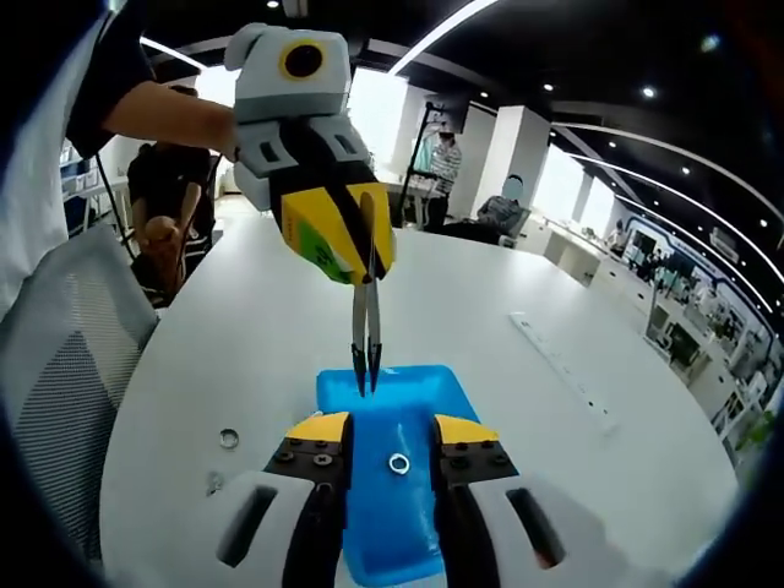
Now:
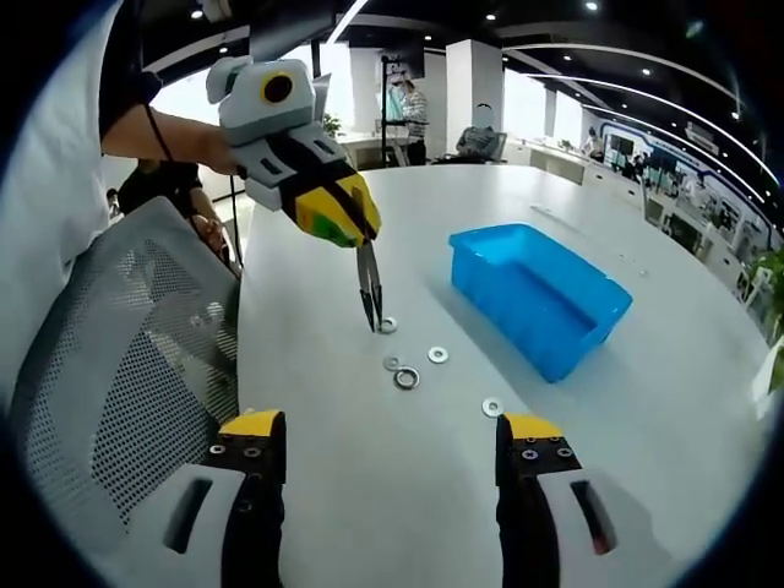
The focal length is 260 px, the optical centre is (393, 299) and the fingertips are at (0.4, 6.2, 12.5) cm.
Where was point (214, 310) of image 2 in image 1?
[127, 351]
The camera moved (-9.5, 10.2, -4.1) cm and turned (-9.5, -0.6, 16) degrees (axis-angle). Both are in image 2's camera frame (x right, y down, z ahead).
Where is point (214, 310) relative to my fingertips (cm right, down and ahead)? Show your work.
Same point in image 1: (127, 351)
Lens distortion: too large to triangulate
Depth by eye ~ 23.5 cm
Right of the camera ~ -19.5 cm
Down from the camera ~ 1.2 cm
From the fingertips = (right, down, depth) - fingertips = (-19.5, 1.2, 23.5) - (0.4, 6.2, 12.5) = (-19.9, -5.0, 11.0) cm
Between the fingers? no
